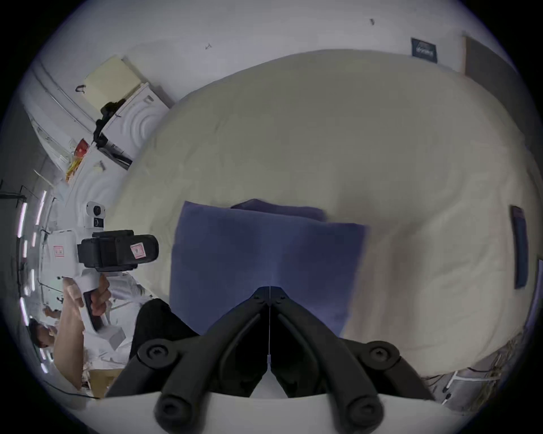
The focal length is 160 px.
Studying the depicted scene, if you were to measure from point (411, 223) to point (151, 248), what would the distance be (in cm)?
32.1

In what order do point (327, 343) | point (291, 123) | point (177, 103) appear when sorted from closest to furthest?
point (327, 343) → point (291, 123) → point (177, 103)

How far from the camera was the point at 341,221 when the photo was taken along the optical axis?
180 mm

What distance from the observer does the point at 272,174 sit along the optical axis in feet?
0.80

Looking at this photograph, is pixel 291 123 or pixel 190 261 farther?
pixel 291 123

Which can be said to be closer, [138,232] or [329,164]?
[329,164]

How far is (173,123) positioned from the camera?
2.015ft

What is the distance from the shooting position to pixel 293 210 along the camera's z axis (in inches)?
8.13

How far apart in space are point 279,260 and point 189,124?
60.5 centimetres

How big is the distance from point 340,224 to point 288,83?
44.5 cm

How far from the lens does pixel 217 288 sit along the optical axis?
0.558 feet

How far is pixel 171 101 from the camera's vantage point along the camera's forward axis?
1029 mm

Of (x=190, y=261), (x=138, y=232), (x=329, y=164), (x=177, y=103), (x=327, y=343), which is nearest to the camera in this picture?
(x=327, y=343)

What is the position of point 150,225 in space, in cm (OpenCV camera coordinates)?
(-30.9, 1.9, 33.2)

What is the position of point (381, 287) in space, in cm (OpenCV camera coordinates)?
(11.9, 7.6, 13.6)

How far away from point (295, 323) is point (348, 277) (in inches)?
4.54

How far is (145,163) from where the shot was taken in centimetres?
54.8

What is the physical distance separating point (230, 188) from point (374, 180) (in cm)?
22.2

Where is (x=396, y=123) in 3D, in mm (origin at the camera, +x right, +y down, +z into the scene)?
(219, -165, 194)

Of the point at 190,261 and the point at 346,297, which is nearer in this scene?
the point at 346,297

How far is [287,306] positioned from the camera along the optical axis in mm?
76

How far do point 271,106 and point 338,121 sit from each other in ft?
0.58

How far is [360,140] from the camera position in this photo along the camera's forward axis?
0.684 ft
